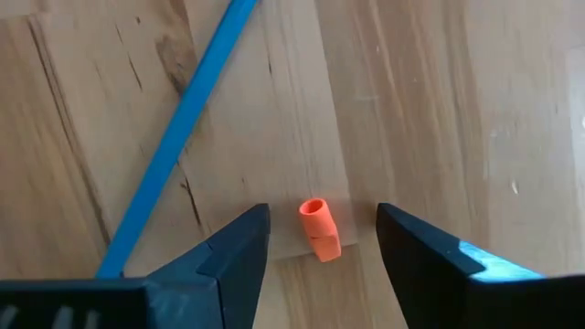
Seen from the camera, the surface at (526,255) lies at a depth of 113 millimetres.
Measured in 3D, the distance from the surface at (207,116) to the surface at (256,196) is 32 millimetres.
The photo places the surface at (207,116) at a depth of 102 millimetres.
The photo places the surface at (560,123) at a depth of 109 millimetres.
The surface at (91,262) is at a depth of 105 millimetres.
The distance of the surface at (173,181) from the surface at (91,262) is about 42 millimetres.
